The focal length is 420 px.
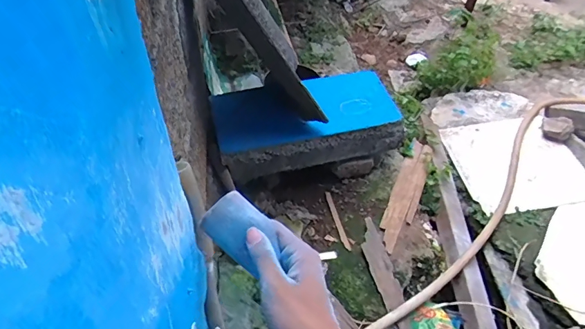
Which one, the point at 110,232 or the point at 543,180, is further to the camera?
the point at 543,180

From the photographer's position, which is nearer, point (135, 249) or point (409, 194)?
point (135, 249)

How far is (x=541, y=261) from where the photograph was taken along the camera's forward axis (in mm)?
835

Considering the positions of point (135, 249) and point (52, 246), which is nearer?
point (52, 246)

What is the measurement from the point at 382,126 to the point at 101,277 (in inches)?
29.39

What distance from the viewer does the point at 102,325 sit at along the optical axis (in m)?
0.169

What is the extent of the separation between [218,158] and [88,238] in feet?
2.290

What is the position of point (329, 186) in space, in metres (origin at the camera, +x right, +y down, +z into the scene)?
(0.083, 0.049, 0.948)

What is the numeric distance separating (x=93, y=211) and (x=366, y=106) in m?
0.773

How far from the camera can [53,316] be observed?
129 mm

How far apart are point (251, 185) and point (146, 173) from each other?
0.659 m

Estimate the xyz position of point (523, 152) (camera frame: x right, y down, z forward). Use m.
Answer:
(0.560, -0.029, 1.026)

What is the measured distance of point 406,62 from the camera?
1.400m

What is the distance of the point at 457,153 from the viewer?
104.5cm

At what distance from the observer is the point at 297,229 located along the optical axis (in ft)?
2.878

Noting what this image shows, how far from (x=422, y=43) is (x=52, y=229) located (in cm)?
147.5

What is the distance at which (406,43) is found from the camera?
4.734 feet

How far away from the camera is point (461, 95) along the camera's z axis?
3.933ft

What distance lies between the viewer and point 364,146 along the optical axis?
89.8 cm

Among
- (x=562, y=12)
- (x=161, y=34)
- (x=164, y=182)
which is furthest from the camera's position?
(x=562, y=12)

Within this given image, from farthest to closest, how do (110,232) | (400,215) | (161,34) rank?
(400,215)
(161,34)
(110,232)

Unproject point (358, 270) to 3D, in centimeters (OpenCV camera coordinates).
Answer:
(12.9, 20.7, 82.3)

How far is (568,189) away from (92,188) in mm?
1048
